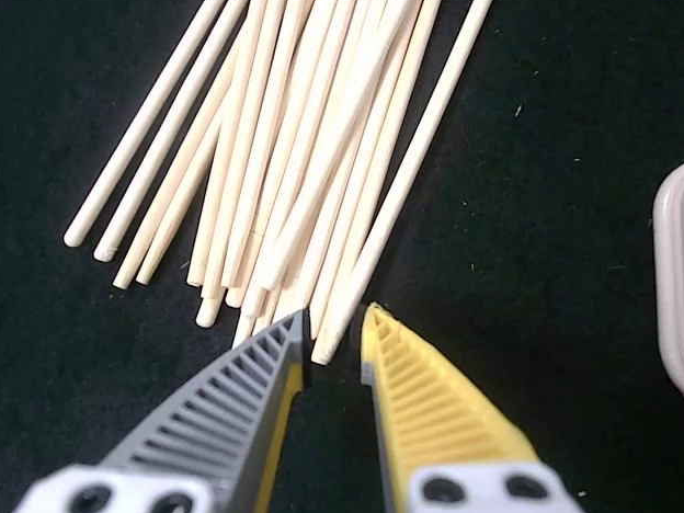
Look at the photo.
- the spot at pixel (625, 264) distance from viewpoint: 14 cm.
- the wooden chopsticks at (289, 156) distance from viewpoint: 16 cm.
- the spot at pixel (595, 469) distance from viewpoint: 13 cm.
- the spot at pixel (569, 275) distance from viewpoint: 14 cm.
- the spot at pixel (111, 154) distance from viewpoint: 17 cm.
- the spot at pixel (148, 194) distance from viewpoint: 16 cm.
